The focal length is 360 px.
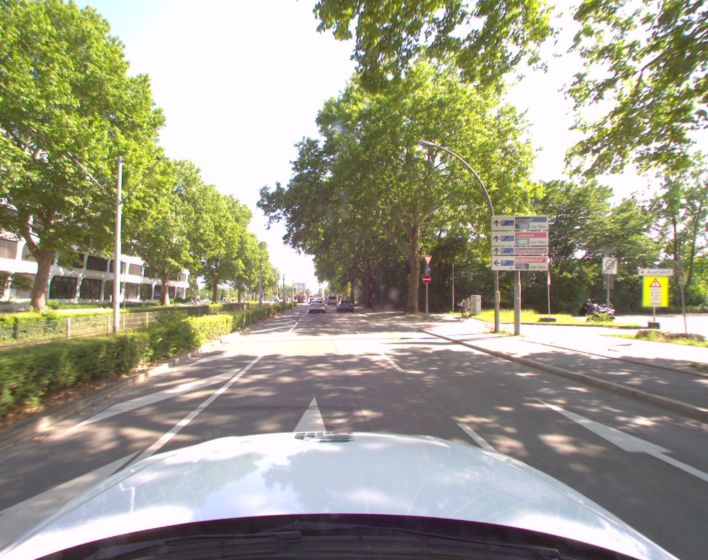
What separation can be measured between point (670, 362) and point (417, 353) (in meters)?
5.41

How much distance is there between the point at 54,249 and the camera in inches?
1002

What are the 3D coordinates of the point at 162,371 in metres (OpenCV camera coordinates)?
(-4.26, 1.99, 7.46)

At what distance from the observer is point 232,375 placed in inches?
277

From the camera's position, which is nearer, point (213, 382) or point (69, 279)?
point (213, 382)

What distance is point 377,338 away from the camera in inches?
552

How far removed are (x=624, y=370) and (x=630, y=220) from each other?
34.1m

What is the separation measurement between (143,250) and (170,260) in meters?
3.70

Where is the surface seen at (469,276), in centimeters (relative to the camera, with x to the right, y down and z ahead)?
(1009, -23, 3331)

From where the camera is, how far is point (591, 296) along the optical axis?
36.1 meters

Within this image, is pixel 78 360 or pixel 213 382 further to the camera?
pixel 213 382

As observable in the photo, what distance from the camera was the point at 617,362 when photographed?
8.58 metres

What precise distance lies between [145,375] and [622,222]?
40707 millimetres

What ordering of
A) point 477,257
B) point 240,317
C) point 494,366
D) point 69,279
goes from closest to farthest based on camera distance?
point 494,366
point 240,317
point 477,257
point 69,279

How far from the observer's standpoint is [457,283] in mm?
34543

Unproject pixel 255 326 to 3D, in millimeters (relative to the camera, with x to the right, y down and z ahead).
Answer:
(-5738, 2621, 19898)

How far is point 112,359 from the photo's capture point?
238 inches

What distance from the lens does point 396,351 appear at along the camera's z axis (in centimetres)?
1057

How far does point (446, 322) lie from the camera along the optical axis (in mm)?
23777

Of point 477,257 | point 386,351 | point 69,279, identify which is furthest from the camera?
point 69,279

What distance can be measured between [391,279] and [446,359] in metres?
39.9

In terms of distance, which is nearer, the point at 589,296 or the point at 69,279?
the point at 589,296

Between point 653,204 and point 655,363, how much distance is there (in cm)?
4688
